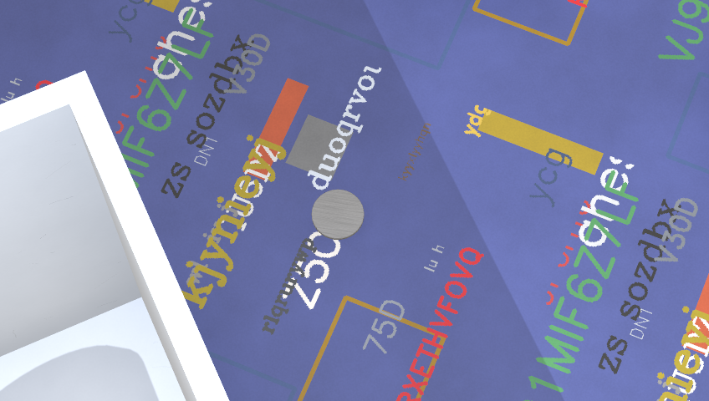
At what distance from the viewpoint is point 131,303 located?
82.4 cm

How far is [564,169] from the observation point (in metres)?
0.849

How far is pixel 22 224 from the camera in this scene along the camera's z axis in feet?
2.280

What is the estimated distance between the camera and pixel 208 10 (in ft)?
2.879

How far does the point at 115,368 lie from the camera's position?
0.813 meters

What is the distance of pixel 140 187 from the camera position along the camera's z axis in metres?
0.846

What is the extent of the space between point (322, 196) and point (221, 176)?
0.157 ft

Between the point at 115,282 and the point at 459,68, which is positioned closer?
the point at 115,282

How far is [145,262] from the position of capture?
0.602 meters

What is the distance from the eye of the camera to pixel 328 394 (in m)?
0.812

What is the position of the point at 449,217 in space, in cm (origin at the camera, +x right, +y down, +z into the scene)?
(4.3, 0.8, 84.1)

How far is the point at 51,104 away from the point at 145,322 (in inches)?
8.56

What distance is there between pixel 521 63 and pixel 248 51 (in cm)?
12.8

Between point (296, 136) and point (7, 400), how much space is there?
0.582 ft

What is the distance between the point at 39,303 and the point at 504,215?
0.701 feet

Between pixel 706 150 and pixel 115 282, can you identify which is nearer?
pixel 115 282

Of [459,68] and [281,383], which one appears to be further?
[459,68]

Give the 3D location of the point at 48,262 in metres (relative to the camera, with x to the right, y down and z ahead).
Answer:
(-0.123, 0.025, 0.741)

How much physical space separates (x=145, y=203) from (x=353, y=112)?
105 mm

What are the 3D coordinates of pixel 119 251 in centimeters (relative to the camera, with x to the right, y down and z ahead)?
(-9.7, 2.1, 76.3)

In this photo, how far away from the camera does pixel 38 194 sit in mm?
677
